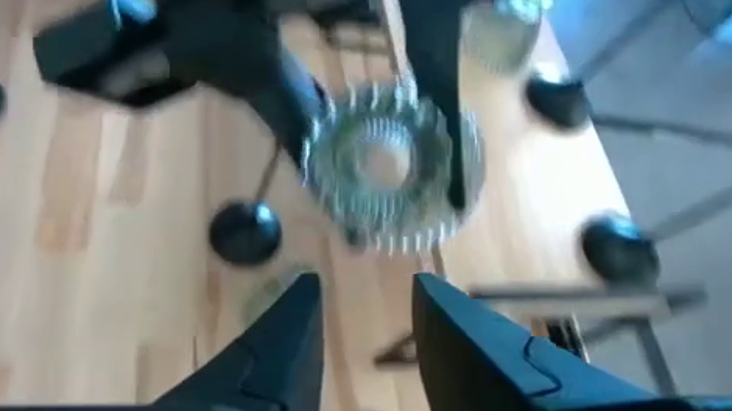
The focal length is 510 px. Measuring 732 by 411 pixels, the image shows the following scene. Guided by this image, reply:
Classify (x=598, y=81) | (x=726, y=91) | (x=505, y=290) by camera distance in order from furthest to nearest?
(x=726, y=91)
(x=598, y=81)
(x=505, y=290)

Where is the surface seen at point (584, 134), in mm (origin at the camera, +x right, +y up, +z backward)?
(201, 65, -484)

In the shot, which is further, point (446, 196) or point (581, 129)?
point (581, 129)

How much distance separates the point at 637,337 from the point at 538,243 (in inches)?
62.04

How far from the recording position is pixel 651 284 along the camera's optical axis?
1.305 ft

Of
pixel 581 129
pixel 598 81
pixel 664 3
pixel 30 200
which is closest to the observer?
pixel 30 200

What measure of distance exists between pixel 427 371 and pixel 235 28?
0.382 ft

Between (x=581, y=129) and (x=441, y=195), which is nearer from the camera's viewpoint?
(x=441, y=195)

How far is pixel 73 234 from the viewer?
0.416 m

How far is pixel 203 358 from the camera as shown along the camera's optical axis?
0.407 metres

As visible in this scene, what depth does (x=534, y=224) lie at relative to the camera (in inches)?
16.08

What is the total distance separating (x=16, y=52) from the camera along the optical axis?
477mm

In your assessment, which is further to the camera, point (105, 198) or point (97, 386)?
point (105, 198)

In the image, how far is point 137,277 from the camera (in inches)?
16.47

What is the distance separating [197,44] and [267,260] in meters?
0.330

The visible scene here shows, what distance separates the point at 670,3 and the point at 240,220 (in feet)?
10.899

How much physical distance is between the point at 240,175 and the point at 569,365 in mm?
463

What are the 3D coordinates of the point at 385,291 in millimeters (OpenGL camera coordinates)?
(18, -85, -499)

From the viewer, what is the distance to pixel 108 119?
0.479m

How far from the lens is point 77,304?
0.391 meters

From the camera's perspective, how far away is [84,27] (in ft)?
0.500

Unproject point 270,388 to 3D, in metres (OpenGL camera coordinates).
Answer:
(-0.011, -0.022, -0.059)

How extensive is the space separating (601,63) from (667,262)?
101.0cm
